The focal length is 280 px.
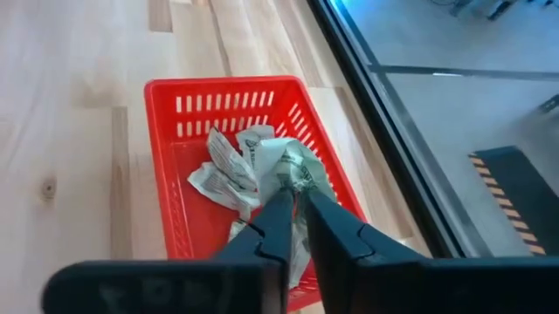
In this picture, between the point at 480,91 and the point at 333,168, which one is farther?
the point at 480,91

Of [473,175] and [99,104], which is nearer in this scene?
[99,104]

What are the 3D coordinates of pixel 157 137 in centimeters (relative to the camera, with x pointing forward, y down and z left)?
(16.3, -1.1, 6.9)

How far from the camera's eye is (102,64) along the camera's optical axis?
24.6 cm

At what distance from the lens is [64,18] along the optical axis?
26.0 cm

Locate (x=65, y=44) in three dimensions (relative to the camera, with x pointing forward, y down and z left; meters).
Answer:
(0.246, -0.097, 0.185)

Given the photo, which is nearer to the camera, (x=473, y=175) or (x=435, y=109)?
(x=473, y=175)

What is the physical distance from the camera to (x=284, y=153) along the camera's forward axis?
0.346 ft

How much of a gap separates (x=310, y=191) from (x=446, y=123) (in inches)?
75.64

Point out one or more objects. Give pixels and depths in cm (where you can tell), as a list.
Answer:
- crumpled sachet (290,164): 10.4 cm
- basket (166,157)

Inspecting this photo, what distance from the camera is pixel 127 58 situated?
25.7cm

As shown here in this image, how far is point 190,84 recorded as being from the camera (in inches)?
7.47

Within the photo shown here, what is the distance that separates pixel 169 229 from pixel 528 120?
264.0cm

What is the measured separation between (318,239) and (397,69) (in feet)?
6.733

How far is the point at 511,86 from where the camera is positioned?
2.197m

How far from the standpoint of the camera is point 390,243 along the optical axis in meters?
0.065

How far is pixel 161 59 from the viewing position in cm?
26.7

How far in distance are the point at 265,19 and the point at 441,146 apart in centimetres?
156.7
